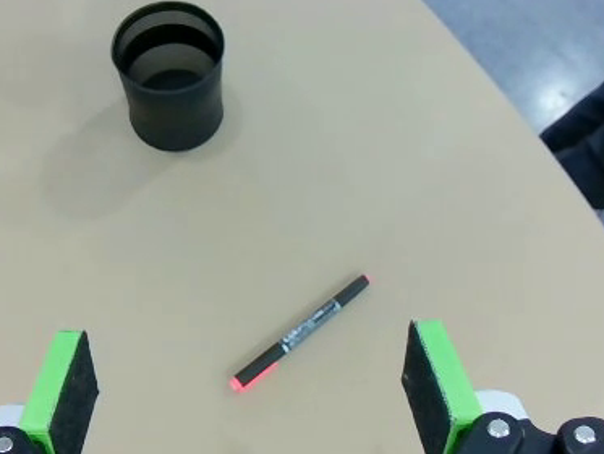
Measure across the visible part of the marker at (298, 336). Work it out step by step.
Real span: about 13.2 cm
Opposite edges: (234, 388), (368, 280)
Span in the image = sqrt((368 - 234)^2 + (388 - 280)^2) = 172 px
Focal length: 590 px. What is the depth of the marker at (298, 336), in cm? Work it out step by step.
Depth = focal length * real span / span in the image = 590 * 13.2 / 172 = 45.3 cm
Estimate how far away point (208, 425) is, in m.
0.41
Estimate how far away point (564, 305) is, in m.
0.45
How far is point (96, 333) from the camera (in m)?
0.43
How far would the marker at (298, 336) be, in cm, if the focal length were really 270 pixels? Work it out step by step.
Depth = focal length * real span / span in the image = 270 * 13.2 / 172 = 20.7 cm
